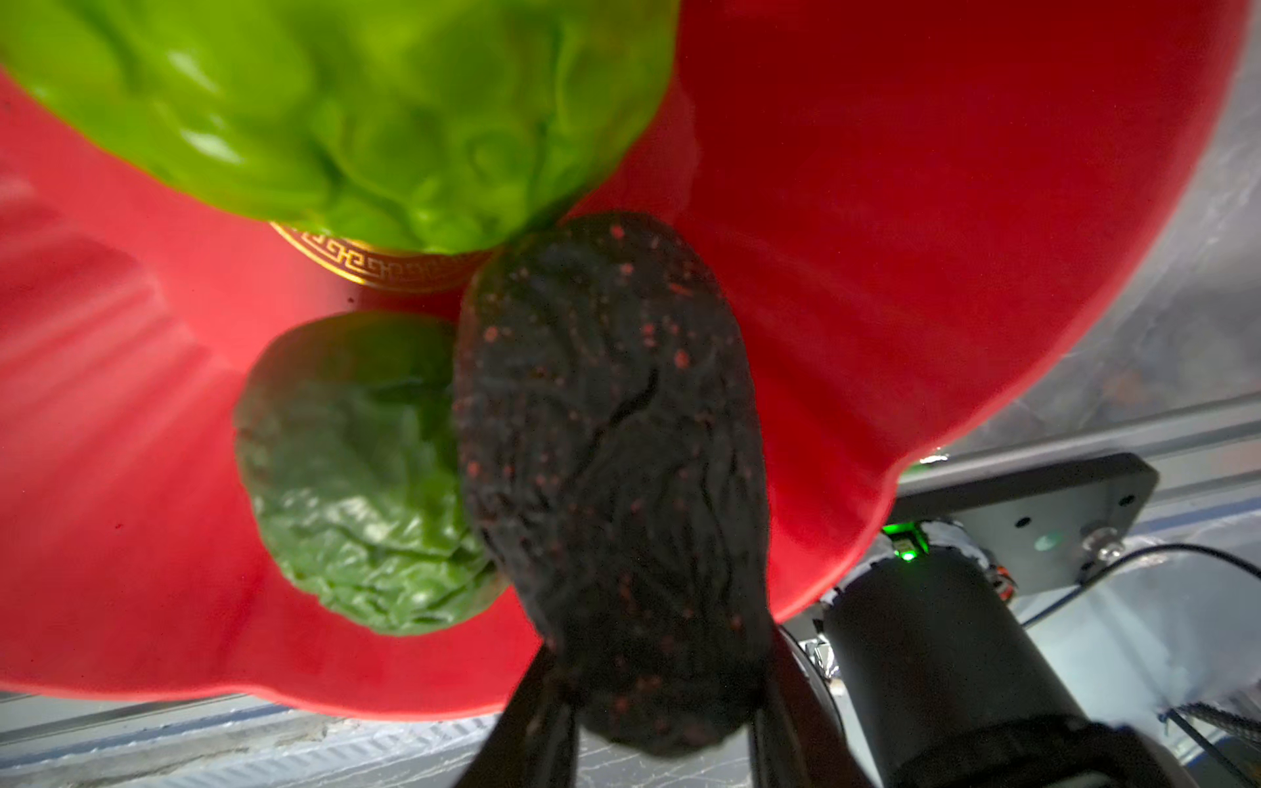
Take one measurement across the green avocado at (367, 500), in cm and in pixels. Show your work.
Actual size ~ 6.1 cm
Edge pixels: (328, 318), (396, 635)
Apparent size = sqrt((396 - 328)**2 + (635 - 318)**2) = 324 px
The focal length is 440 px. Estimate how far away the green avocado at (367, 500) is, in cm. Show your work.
Distance from the camera = focal length * actual size / apparent size = 440 * 6.1 / 324 = 8.3 cm
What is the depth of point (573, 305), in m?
0.066
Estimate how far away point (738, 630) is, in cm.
7.3
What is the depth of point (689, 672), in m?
0.070
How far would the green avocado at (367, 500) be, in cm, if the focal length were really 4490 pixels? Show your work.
Distance from the camera = focal length * actual size / apparent size = 4490 * 6.1 / 324 = 84.5 cm
